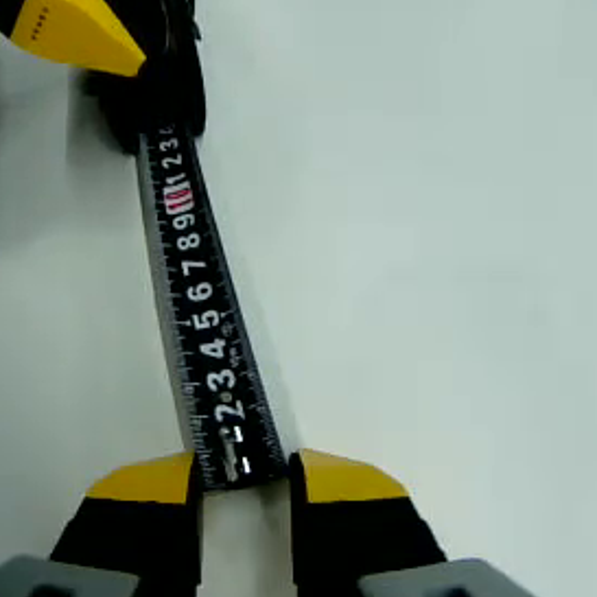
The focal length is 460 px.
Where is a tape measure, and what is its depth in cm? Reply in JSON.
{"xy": [221, 394], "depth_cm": 12.5}
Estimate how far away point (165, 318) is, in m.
0.156
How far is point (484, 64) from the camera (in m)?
0.220
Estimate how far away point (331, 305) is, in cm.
15.3
